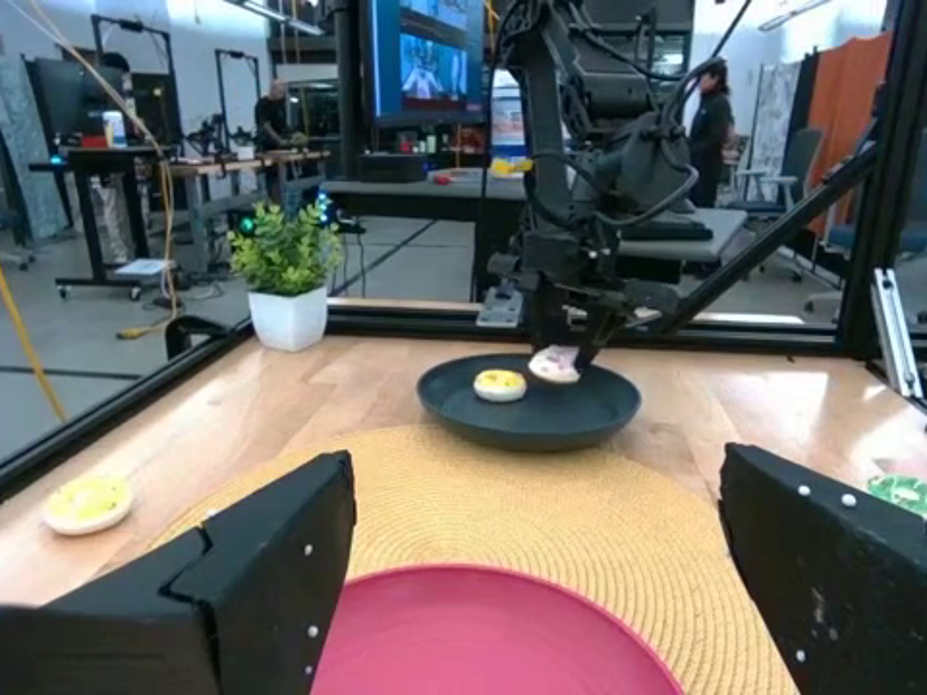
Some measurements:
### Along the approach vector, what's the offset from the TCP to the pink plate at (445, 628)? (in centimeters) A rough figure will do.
15 centimeters

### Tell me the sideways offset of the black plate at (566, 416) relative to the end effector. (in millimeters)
69 millimeters right

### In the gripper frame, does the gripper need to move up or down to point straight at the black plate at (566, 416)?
Down

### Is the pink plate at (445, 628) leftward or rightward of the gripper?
Left

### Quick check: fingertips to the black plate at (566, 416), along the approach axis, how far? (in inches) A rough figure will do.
16 inches

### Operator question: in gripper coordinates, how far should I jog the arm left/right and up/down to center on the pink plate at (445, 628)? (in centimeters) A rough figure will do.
3 centimeters left and 18 centimeters down

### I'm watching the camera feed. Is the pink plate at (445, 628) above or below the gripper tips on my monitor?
Below

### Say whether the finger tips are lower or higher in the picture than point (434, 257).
Lower

